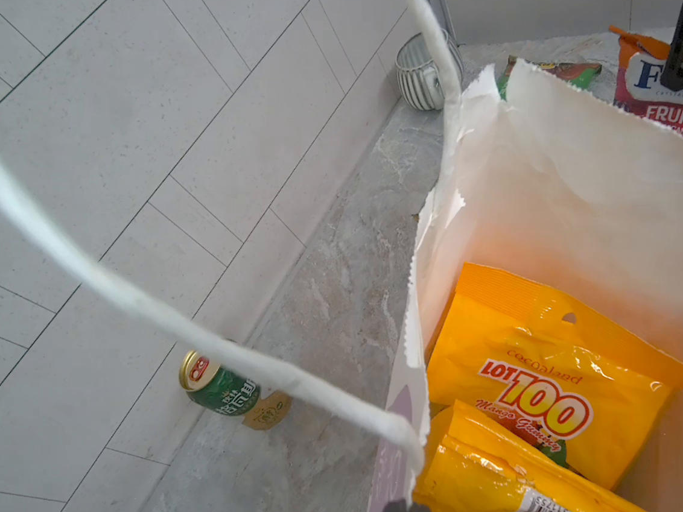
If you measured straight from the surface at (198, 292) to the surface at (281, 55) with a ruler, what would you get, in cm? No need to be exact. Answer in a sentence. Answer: The distance of the surface at (198, 292) from the surface at (281, 55) is about 31 centimeters.
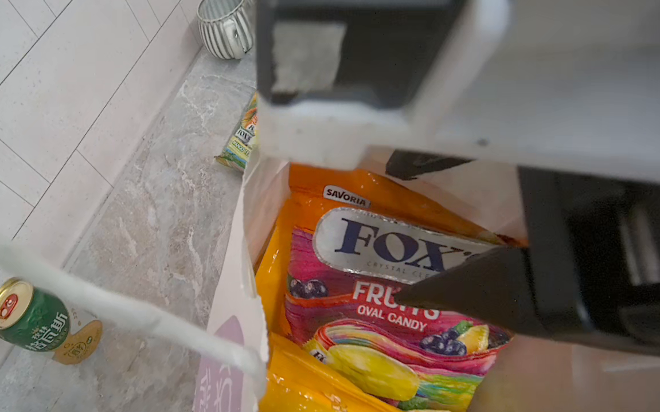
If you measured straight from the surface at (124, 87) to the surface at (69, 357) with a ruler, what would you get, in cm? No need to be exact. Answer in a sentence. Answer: The distance of the surface at (124, 87) from the surface at (69, 357) is about 39 centimeters.
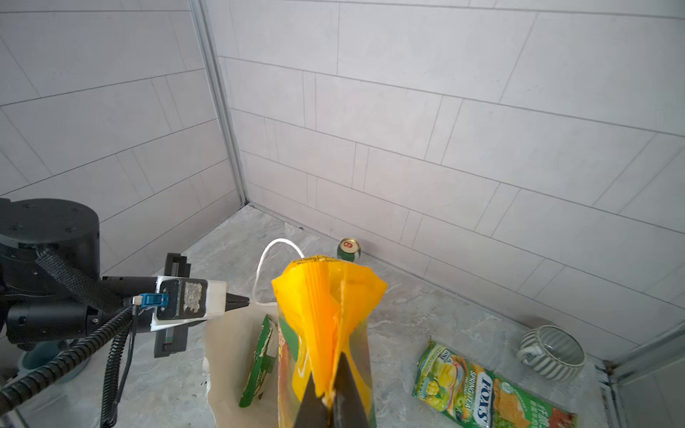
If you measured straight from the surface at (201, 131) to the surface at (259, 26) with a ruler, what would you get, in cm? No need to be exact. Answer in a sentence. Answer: The distance of the surface at (201, 131) from the surface at (259, 26) is about 35 centimeters.
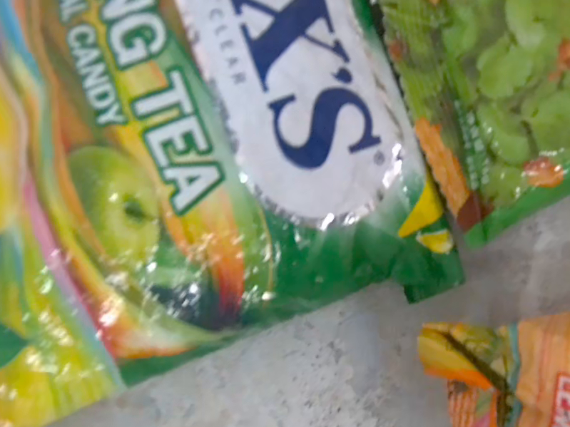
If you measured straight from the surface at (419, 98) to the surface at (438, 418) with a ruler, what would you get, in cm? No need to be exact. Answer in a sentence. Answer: The distance of the surface at (419, 98) from the surface at (438, 418) is about 8 centimeters.
